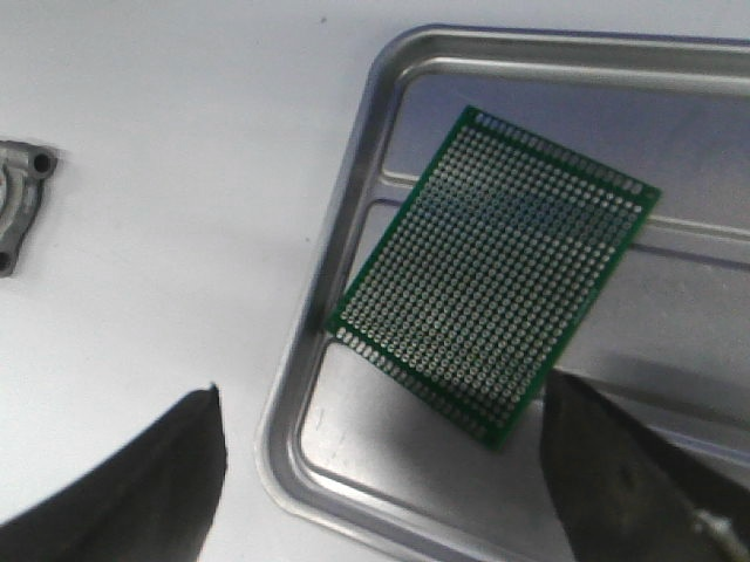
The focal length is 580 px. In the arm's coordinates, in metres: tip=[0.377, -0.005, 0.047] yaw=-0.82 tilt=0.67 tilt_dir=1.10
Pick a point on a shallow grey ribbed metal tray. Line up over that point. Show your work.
Shallow grey ribbed metal tray: pixel (358, 457)
Where the gripper would land: (429, 425)
Offset right in the image ≈ -0.021 m
Offset up in the image ≈ -0.008 m
Image right, in the arm's axes = (cos(yaw), sin(yaw)) = (cos(-0.82), sin(-0.82)) = (0.682, -0.731)
Image up, in the arm's axes = (-sin(yaw), cos(yaw)) = (0.731, 0.682)
Move = offset right * image right + offset up * image up = -0.021 * (0.682, -0.731) + (-0.008) * (0.731, 0.682) = (-0.020, 0.010) m
Goal = tip + move = (0.377, -0.005) + (-0.020, 0.010) = (0.357, 0.005) m
Length of the move = sqrt((-0.020)^2 + 0.010^2) = 0.022 m
Lined up already (within 0.02 m)? 0.022 >= 0.02, so no
